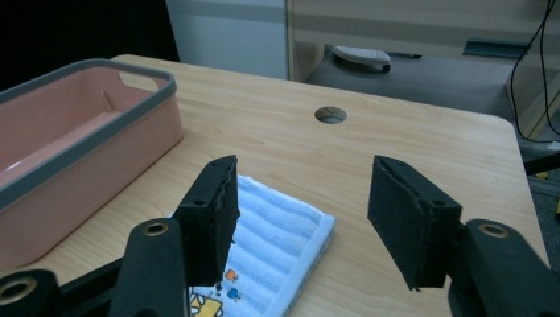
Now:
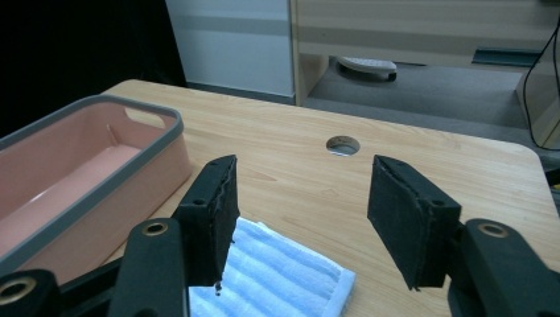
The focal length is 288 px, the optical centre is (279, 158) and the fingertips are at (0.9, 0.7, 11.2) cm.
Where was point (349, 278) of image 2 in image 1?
[329, 221]
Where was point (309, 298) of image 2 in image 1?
[291, 238]
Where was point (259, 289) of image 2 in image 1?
[245, 233]
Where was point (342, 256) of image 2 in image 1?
[325, 208]
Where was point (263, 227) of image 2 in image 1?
[250, 180]
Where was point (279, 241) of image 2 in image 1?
[265, 191]
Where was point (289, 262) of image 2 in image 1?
[274, 209]
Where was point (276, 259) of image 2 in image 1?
[262, 207]
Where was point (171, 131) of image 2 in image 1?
[163, 90]
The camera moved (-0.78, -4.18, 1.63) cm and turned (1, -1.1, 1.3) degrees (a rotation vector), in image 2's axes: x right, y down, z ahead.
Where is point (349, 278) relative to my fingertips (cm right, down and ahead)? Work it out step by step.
In image 1: (329, 221)
Lens distortion: small
Corrected for the turn = (329, 221) rotated by (-1, 1.1, -1.3) degrees = (336, 225)
Disparity in y = 225 - 278 = -53 px
Pixels from centre = 225 - 158 = 67 px
Depth = (focal length · move down - pixels from centre · move ahead) / disparity = (288 · (-4.18) - 67 · 1.63) / (-53) = (-1203.84 - 109.21) / (-53) = -1313.05 / (-53) = 24.8 cm
Right of the camera = (x - centre x) · depth / focal length = (349 - 279) · 24.8 / 288 = 6.0 cm
Down from the camera = (y - centre y) · depth / focal length = (278 - 158) · 24.8 / 288 = 10.3 cm
Offset = (right, down, depth) - fingertips = (6.0, 10.3, 24.8) - (0.9, 0.7, 11.2) = (5.1, 9.6, 13.6) cm
If I closed now, would that point be between the fingertips? no
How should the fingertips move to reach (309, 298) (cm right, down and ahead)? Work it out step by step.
In image 1: (291, 238)
Lens distortion: small
Corrected for the turn = (291, 238) rotated by (-1, 1.1, -1.3) degrees = (298, 243)
Disparity in y = 243 - 298 = -55 px
Pixels from centre = 243 - 158 = 85 px
Depth = (focal length · move down - pixels from centre · move ahead) / disparity = (288 · (-4.18) - 85 · 1.63) / (-55) = (-1203.84 - 138.55) / (-55) = -1342.39 / (-55) = 24.4 cm
Right of the camera = (x - centre x) · depth / focal length = (309 - 279) · 24.4 / 288 = 2.5 cm
Down from the camera = (y - centre y) · depth / focal length = (298 - 158) · 24.4 / 288 = 11.9 cm
Offset = (right, down, depth) - fingertips = (2.5, 11.9, 24.4) - (0.9, 0.7, 11.2) = (1.6, 11.2, 13.2) cm
If I closed now, would that point be between the fingertips? no
